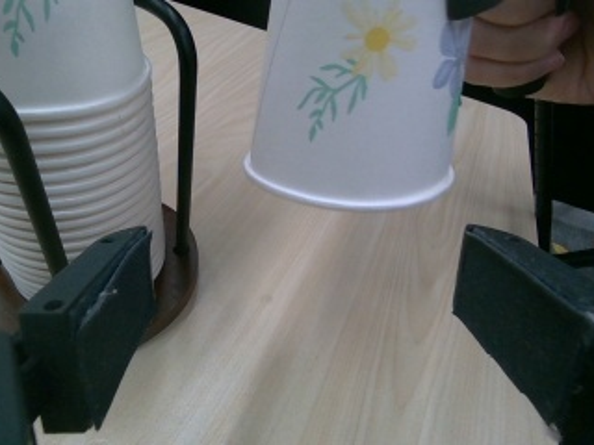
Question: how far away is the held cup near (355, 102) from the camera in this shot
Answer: The camera is 4.2 inches from the held cup near (355, 102).

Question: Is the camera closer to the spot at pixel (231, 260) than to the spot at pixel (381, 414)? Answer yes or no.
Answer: No

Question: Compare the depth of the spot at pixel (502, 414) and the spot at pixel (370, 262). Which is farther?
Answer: The more distant is the spot at pixel (370, 262).

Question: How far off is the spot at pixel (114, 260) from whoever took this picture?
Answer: Roughly 3.1 inches.

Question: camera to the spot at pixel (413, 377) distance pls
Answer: About 8.0 inches from the camera.

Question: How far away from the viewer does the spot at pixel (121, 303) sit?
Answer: The spot at pixel (121, 303) sits about 3.1 inches away.

